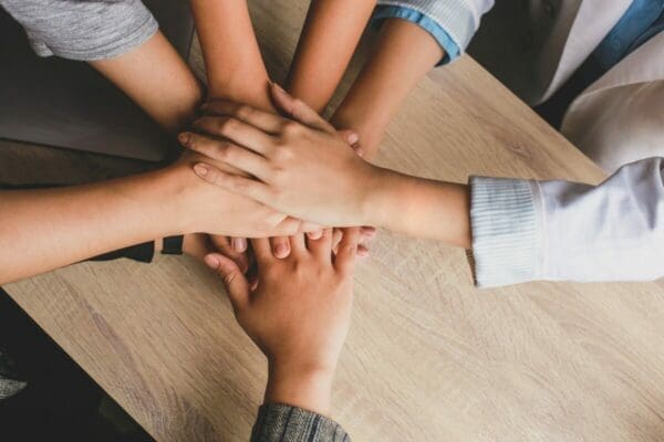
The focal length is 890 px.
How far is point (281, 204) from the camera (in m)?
0.94
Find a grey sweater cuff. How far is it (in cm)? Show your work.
Position in the image: (506, 231)
Opposite edges: (502, 179), (509, 284)
Size in the image = sqrt((509 - 502)^2 + (284 - 179)^2) = 105 px
True size: about 10.5 cm
Distance = focal length * true size / size in the image = 890 * 10.5 / 105 = 89.0 cm
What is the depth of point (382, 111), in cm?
94.9
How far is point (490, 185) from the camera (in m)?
0.90
